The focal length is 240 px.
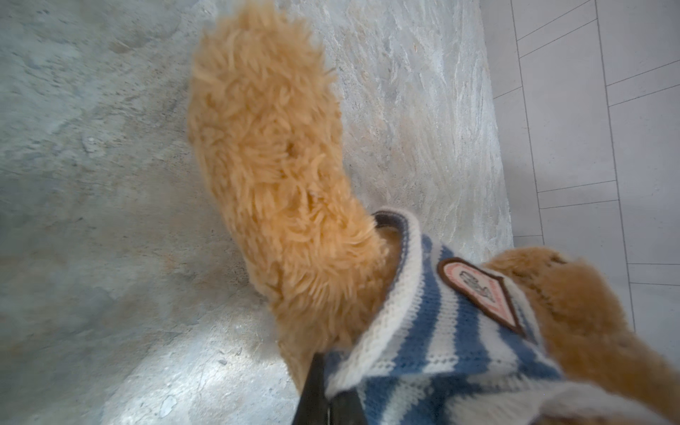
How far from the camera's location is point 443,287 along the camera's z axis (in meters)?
0.106

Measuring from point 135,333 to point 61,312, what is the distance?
32mm

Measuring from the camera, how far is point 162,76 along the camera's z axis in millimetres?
143

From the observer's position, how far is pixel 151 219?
13.4cm

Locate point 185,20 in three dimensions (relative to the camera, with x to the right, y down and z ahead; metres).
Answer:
(-0.092, -0.124, 0.153)

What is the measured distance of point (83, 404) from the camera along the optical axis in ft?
0.368

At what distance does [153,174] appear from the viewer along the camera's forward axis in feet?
0.447

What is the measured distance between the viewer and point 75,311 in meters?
0.113

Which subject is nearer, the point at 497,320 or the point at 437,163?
the point at 497,320

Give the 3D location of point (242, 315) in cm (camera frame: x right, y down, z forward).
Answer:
(-5.8, 5.7, 16.1)

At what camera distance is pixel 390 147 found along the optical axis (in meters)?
0.282

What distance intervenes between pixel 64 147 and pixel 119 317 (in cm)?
8.3

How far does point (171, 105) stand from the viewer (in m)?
0.144

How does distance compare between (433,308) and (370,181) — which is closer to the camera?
(433,308)

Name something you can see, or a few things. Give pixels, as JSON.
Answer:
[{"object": "fuzzy leg", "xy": [272, 166]}]

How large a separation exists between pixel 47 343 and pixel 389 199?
27.1 centimetres

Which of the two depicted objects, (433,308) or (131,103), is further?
(131,103)

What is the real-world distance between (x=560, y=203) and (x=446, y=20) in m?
0.453
